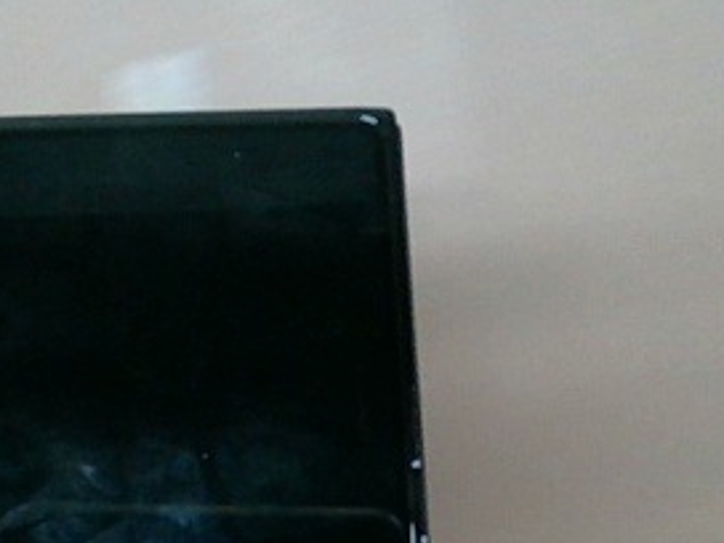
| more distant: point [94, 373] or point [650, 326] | point [650, 326] |
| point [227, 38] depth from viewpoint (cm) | 30.8 |
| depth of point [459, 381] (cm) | 32.7 |
